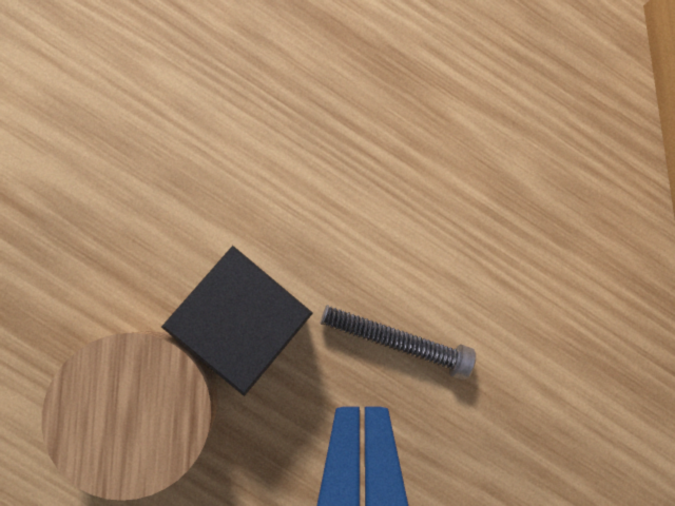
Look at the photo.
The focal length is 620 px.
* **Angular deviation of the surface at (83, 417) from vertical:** 90°
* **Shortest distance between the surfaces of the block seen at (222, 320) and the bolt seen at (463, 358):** 0.4 cm
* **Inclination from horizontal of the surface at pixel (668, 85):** 90°
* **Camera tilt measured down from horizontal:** 80°
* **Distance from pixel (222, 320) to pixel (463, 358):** 6.6 cm
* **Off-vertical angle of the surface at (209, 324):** 90°
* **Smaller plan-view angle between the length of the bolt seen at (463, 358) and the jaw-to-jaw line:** 19°
